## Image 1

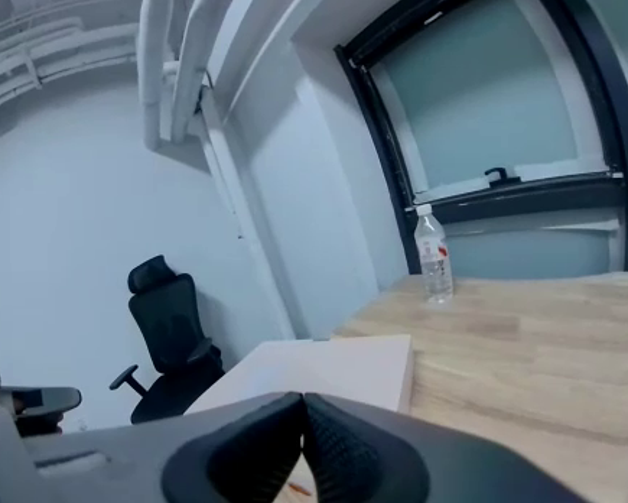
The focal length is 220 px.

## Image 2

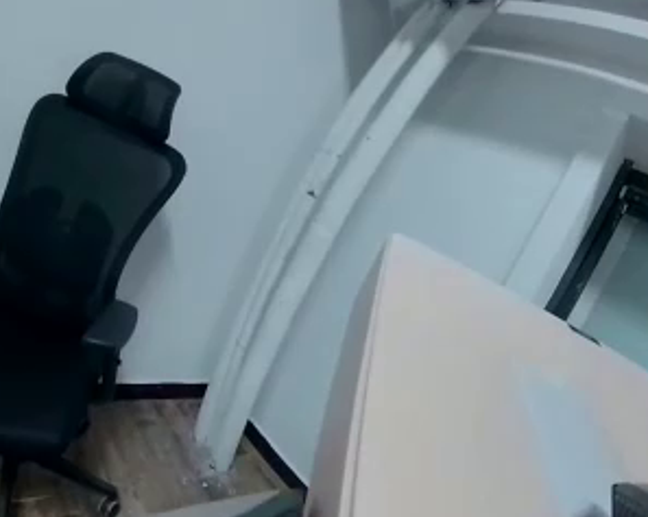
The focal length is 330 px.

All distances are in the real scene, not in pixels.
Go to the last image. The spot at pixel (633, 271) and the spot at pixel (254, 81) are 1.596 metres apart.
